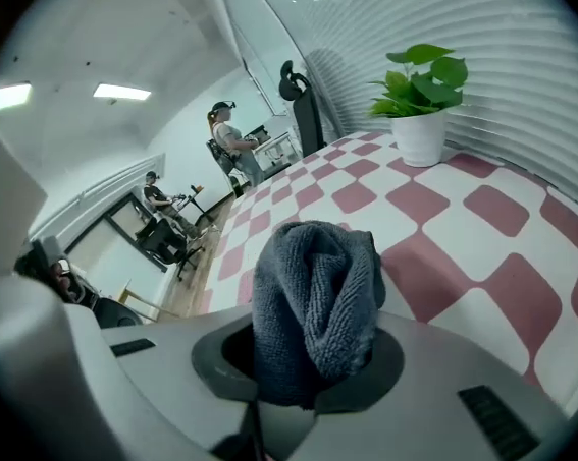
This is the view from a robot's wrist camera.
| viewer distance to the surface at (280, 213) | 356 mm |
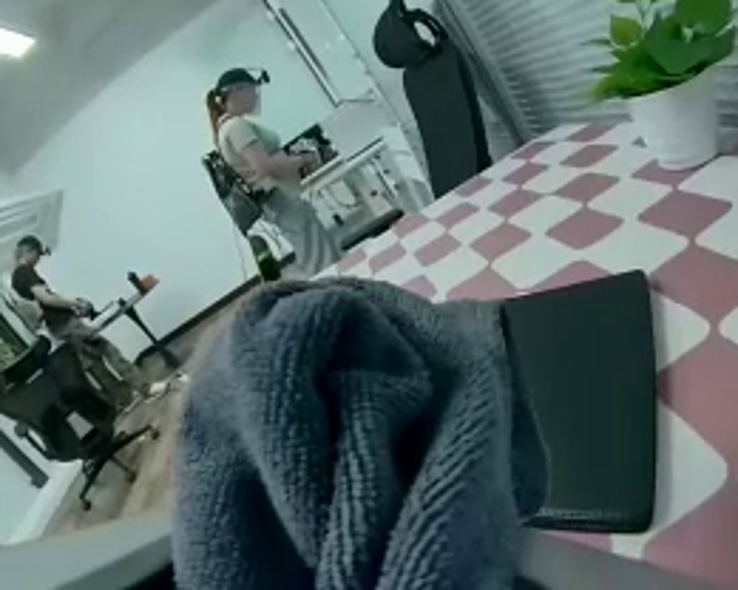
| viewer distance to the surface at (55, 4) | 2729 mm |
